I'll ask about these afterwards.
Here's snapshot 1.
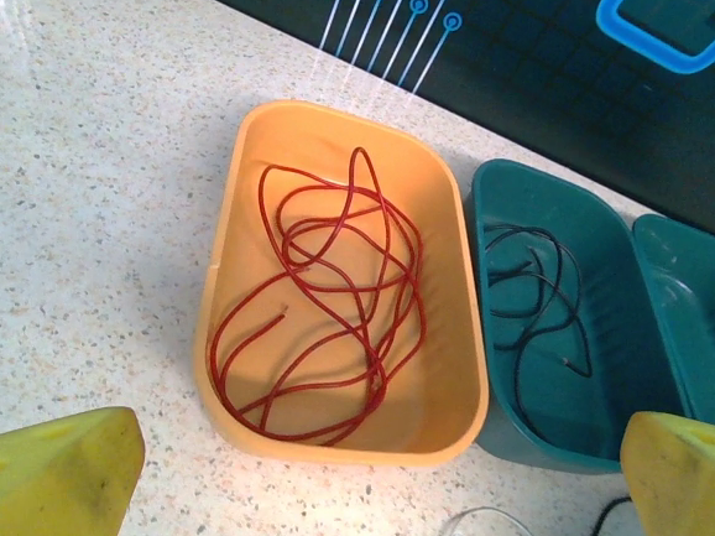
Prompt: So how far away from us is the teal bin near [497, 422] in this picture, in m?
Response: 0.283 metres

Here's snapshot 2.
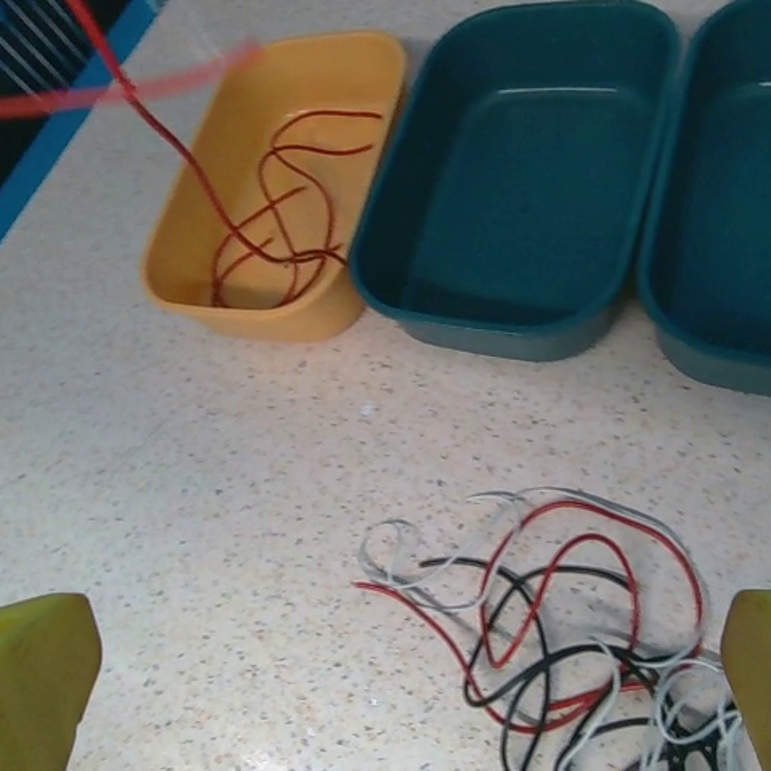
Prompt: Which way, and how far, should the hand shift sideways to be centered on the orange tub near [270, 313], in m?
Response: 0.081 metres left

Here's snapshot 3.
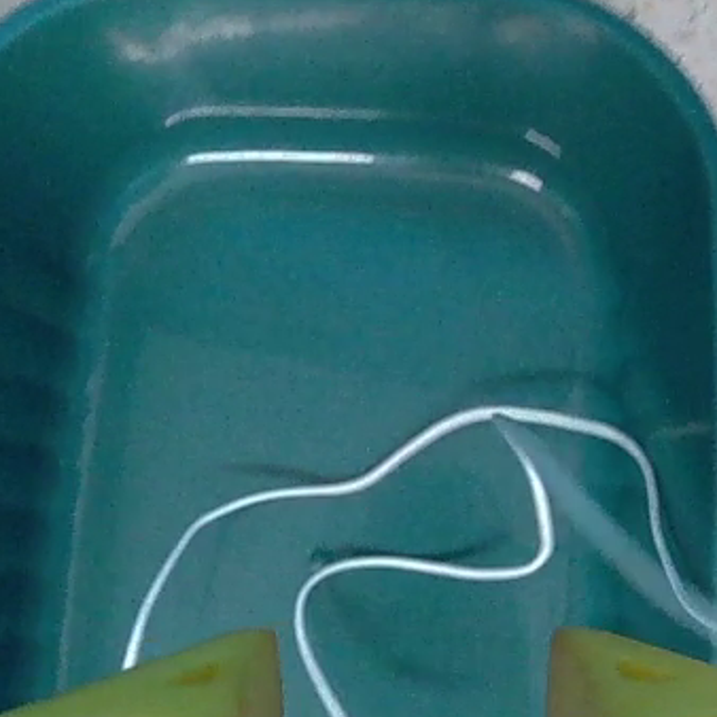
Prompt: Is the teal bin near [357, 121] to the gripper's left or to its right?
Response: left

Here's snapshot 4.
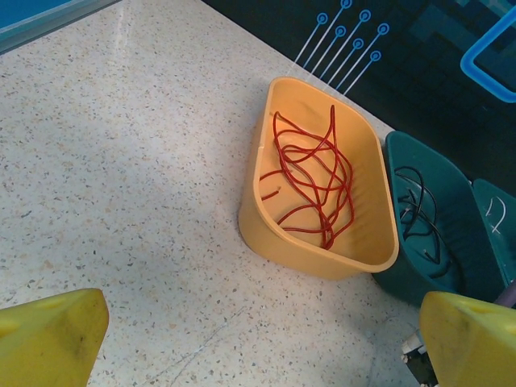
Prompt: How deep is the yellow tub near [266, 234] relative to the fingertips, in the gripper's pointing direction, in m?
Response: 0.156 metres

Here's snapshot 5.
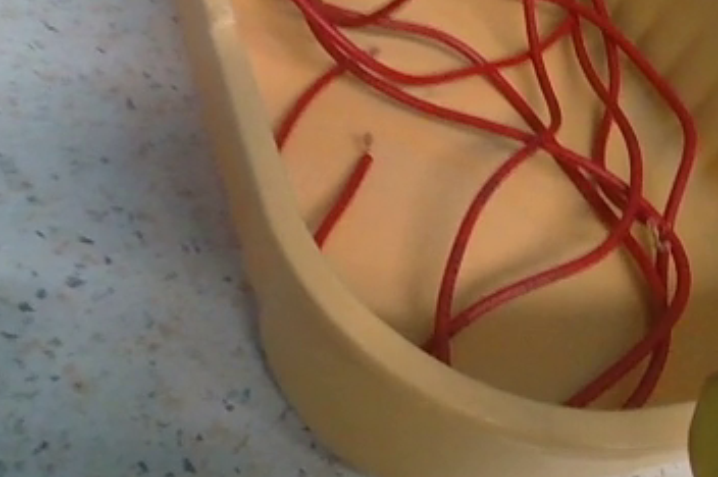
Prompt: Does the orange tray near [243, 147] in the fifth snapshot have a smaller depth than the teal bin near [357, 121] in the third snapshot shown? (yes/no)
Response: yes

